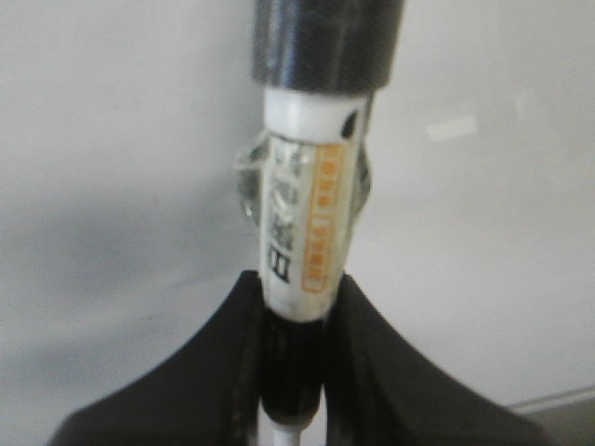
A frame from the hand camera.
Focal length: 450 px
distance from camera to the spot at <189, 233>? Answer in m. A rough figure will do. 0.15
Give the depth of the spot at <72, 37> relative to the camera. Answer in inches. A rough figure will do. 4
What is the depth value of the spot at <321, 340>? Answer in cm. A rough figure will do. 10
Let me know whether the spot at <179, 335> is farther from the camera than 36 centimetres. no
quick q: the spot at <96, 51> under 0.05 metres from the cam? no
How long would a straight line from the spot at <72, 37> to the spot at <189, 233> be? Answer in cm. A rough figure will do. 6
